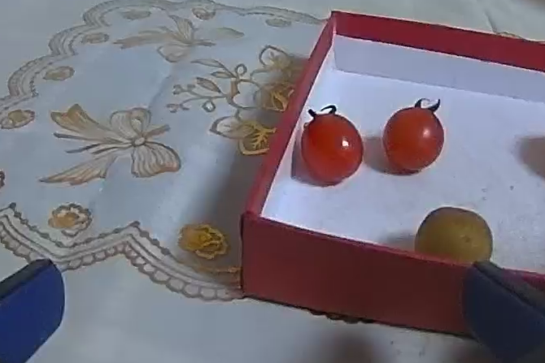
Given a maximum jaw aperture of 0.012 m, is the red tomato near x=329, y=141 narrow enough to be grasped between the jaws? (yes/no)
no
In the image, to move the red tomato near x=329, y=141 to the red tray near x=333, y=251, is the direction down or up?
down
